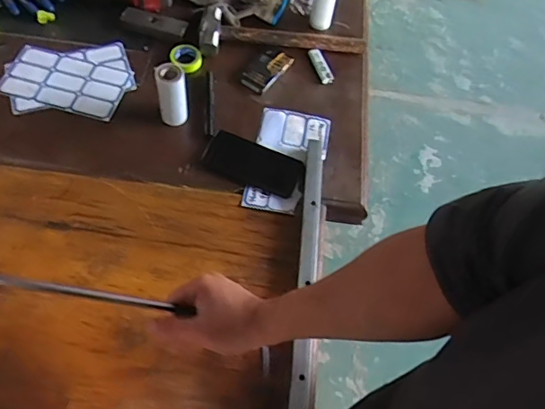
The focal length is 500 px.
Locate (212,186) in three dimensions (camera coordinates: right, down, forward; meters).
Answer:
(-0.099, -0.029, 0.824)

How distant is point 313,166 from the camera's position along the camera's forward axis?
0.836 metres

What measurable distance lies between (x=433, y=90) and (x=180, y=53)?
4.260 ft

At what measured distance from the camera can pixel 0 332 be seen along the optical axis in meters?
0.671

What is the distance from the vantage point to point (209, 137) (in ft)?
2.756

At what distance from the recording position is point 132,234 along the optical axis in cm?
75.8

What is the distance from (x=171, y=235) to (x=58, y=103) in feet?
1.083

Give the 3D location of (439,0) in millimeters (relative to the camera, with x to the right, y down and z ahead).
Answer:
(726, -886, 2213)

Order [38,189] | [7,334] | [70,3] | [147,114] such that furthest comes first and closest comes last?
1. [70,3]
2. [147,114]
3. [38,189]
4. [7,334]

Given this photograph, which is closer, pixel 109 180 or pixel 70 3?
pixel 109 180

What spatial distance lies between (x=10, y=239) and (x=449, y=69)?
5.864 feet

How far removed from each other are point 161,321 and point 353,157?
0.445 metres

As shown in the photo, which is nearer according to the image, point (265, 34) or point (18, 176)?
point (18, 176)

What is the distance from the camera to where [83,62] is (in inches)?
36.11

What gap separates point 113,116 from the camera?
0.867m

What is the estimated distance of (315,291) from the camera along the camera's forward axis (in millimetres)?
530

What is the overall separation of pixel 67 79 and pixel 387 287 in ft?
2.297

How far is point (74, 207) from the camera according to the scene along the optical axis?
770mm

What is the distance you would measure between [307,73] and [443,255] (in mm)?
577

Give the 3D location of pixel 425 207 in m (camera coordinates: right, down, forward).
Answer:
(0.512, 0.009, 1.697)

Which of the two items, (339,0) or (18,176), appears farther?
(339,0)

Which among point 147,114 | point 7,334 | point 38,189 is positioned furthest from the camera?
point 147,114

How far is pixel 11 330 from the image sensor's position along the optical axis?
2.208ft
